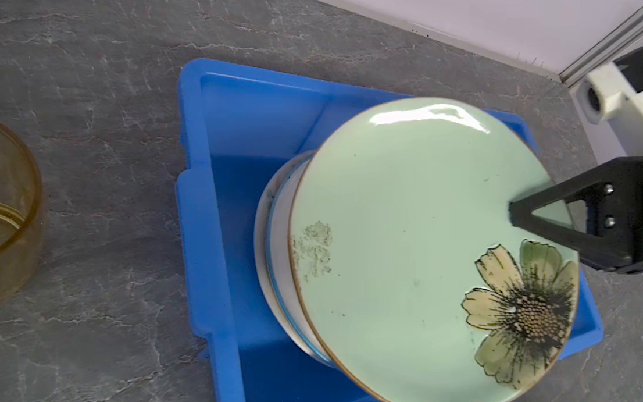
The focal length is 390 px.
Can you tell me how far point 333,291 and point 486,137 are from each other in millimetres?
153

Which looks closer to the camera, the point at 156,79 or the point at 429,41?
the point at 156,79

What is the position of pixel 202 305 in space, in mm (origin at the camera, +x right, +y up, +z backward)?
(-61, -53, -219)

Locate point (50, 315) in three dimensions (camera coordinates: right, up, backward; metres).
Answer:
(-0.171, -0.070, -0.279)

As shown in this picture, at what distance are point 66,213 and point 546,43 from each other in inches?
30.25

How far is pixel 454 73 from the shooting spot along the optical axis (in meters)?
0.589

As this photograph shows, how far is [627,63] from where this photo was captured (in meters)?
0.257

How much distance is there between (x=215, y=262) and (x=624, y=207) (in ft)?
0.837

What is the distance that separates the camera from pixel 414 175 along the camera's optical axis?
27.0cm

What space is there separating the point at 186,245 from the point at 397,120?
0.152 meters

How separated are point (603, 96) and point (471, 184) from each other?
10.9 centimetres

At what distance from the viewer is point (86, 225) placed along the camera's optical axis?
309 mm

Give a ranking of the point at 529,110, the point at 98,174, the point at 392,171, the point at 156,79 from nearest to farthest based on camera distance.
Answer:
the point at 392,171, the point at 98,174, the point at 156,79, the point at 529,110

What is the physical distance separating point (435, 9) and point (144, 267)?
52.8 centimetres

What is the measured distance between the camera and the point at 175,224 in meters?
0.332

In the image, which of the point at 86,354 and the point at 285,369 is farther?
the point at 285,369

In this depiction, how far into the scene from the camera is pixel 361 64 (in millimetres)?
502

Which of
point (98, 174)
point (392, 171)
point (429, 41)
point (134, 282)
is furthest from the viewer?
point (429, 41)

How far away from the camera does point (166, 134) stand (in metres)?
0.360

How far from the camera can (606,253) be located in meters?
0.227

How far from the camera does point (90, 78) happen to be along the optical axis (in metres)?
0.356

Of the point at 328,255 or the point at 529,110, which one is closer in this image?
the point at 328,255

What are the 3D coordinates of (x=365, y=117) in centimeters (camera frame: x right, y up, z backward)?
(3.1, 5.1, -26.4)
